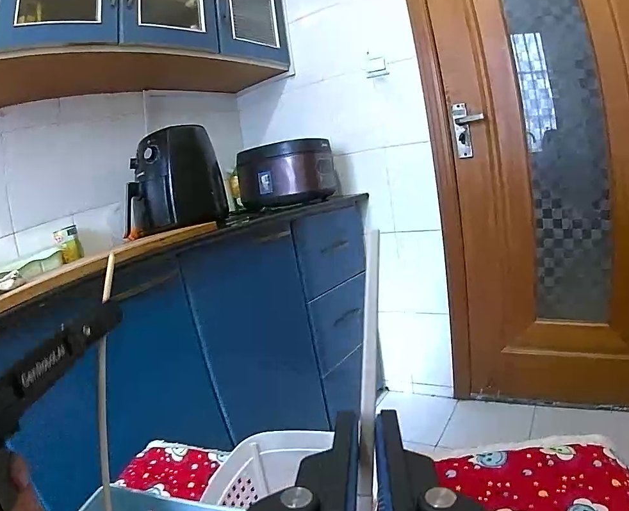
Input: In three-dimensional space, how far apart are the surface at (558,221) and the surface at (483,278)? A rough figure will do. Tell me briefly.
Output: roughly 32 centimetres
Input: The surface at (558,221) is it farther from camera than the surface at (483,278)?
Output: Nope
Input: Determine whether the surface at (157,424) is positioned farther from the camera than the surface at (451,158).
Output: Nope
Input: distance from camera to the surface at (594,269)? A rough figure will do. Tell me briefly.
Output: Estimated at 100 centimetres.
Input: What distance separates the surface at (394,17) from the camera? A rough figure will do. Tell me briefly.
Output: Roughly 116 centimetres from the viewpoint.
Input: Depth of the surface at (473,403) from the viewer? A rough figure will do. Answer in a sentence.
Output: It's 129 centimetres away.
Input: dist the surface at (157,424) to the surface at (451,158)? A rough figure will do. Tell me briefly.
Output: roughly 110 centimetres
